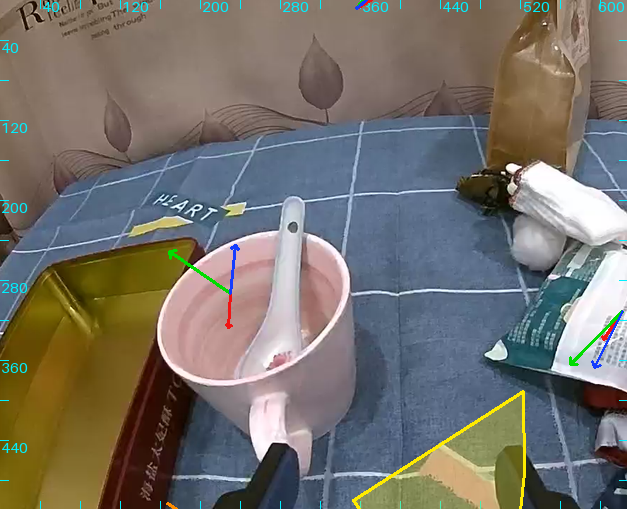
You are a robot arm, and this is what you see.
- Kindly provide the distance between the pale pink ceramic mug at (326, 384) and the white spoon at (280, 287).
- 61 mm
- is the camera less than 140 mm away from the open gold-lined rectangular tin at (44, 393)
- no
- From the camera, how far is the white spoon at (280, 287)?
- 228 mm
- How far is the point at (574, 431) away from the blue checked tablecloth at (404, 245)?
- 183 mm
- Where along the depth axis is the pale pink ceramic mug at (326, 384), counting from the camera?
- 190 mm
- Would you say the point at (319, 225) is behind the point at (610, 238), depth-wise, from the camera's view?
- yes
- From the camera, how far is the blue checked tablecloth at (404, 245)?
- 321 mm
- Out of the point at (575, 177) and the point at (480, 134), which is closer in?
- the point at (575, 177)
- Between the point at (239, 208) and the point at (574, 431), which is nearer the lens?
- the point at (574, 431)
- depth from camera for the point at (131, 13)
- 437 mm
